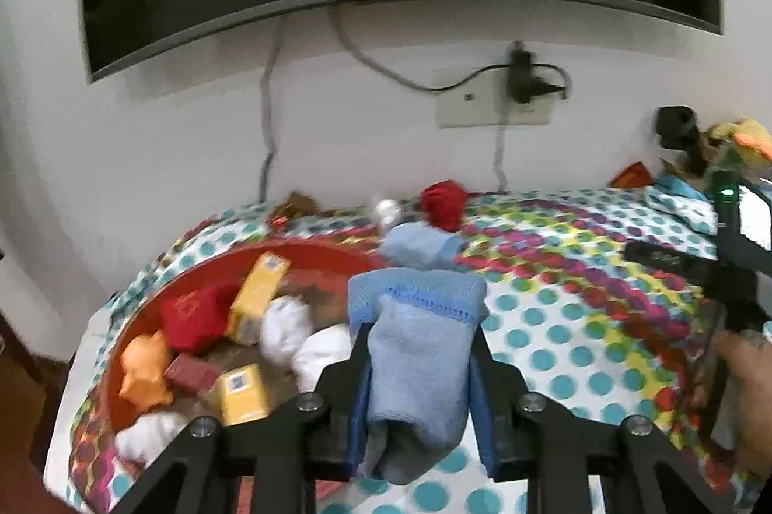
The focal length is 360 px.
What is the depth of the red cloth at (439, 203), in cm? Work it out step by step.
Actual span ≈ 5.8 cm
Edges: (420, 199), (463, 209)
Apparent span = √((463 − 420)² + (209 − 199)²) = 44 px
Depth = focal length × actual span ÷ apparent span = 360 × 5.8 ÷ 44 = 47.5 cm
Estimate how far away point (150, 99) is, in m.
0.43
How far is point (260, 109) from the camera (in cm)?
47.0
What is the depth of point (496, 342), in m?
0.32
